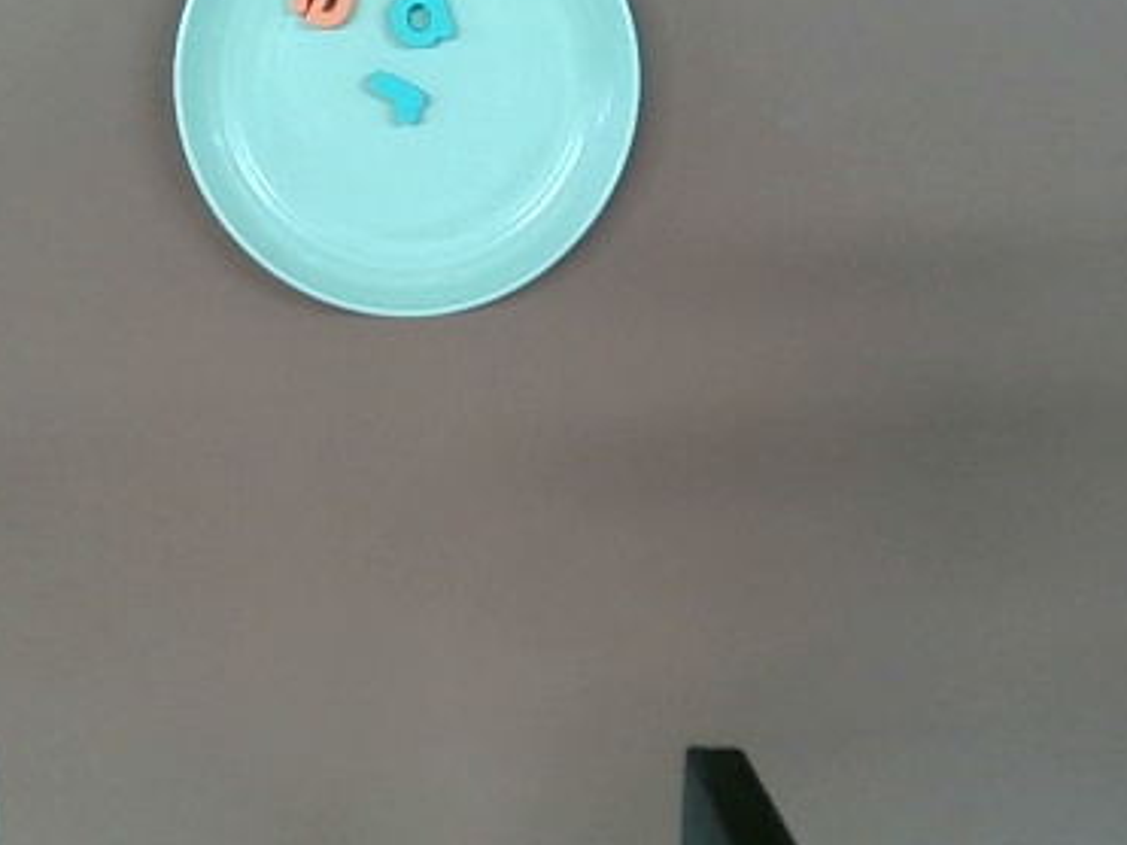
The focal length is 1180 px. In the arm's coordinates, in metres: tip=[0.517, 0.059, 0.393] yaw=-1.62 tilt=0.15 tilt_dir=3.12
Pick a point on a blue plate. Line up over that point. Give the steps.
Blue plate: at (381, 211)
Where the gripper would land: (389, 256)
Offset right in the image ≈ -0.003 m
Offset up in the image ≈ 0.020 m
Image right, in the arm's axes = (cos(yaw), sin(yaw)) = (cos(-1.62), sin(-1.62)) = (-0.049, -0.999)
Image up, in the arm's axes = (-sin(yaw), cos(yaw)) = (0.999, -0.049)
Move = offset right · image right + offset up · image up = -0.003 · (-0.049, -0.999) + 0.020 · (0.999, -0.049) = (0.020, 0.002) m
Target = tip + move = (0.517, 0.059) + (0.020, 0.002) = (0.537, 0.061) m
Length of the move = √(0.020² + 0.002²) = 0.02010 m
Lined up already (within 0.02 m)? 0.02010 ≥ 0.02, so no
